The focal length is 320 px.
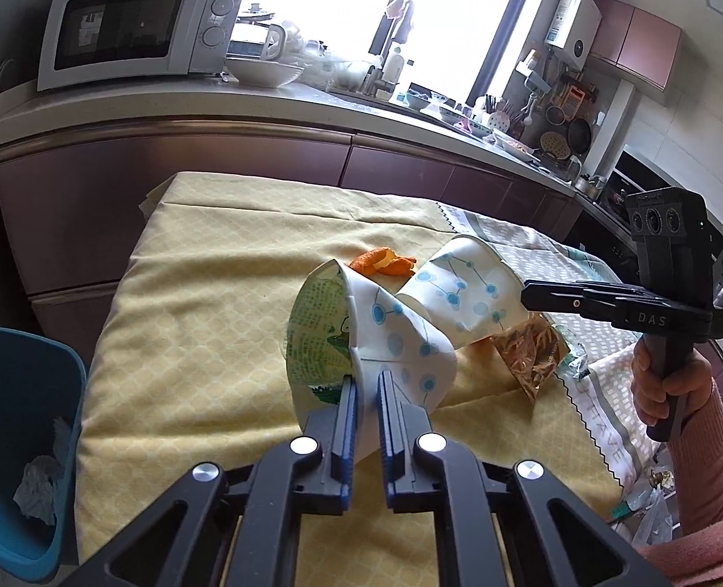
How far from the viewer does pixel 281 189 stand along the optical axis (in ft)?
1.186

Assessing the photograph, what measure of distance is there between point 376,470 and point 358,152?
62.3cm

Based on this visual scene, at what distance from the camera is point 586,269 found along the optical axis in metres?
0.554

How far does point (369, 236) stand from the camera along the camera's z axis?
0.331 meters

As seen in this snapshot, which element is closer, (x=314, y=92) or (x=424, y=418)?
(x=424, y=418)

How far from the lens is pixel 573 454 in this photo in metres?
0.193

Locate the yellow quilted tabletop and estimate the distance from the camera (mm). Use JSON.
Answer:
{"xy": [206, 303], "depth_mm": 199}

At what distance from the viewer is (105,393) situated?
0.407ft

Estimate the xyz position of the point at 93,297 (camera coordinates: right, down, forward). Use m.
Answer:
(-0.564, 0.005, 0.497)

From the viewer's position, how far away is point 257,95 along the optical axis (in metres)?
0.445

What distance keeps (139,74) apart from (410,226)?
2.071 feet

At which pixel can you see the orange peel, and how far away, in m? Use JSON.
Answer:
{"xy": [382, 262], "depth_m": 0.285}

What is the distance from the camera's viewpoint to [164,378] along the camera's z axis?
0.483 ft

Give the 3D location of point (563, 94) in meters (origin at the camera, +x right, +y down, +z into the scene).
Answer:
(1.315, -1.317, 1.469)

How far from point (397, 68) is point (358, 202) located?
3.235 ft

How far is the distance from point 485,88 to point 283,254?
182.6 centimetres

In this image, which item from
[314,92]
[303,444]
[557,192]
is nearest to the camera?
[303,444]

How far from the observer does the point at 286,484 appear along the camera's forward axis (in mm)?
63

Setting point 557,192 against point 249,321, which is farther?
point 557,192
